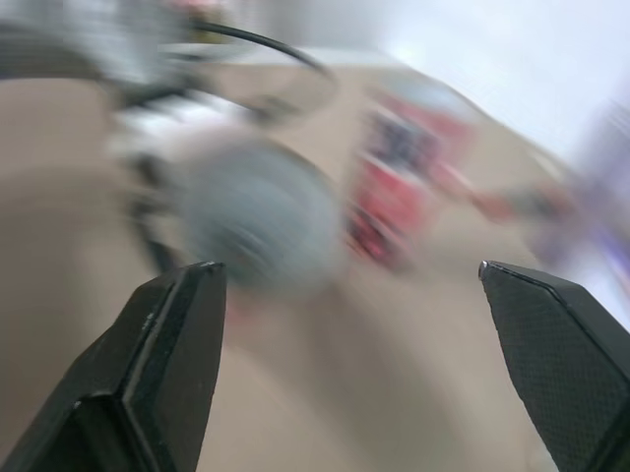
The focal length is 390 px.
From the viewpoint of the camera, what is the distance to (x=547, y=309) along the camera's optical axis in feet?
0.246

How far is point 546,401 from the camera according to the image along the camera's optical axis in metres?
0.075

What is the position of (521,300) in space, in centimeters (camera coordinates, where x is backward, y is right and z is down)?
(-8.4, 4.5, 1.3)

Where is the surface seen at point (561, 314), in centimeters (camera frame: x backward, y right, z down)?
(-7.1, 4.5, 1.4)

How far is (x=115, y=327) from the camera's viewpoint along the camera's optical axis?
0.065 m

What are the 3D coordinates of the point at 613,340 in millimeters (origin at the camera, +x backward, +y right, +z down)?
(-63, 49, 17)

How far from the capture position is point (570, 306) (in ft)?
0.230

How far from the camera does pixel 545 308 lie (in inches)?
2.96

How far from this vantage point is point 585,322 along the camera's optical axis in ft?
0.218

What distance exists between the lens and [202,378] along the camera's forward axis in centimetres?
7.8

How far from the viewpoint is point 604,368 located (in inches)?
2.38

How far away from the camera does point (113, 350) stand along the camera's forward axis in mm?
60

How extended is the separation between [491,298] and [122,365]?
0.278 feet

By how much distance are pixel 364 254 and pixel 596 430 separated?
11.33 inches
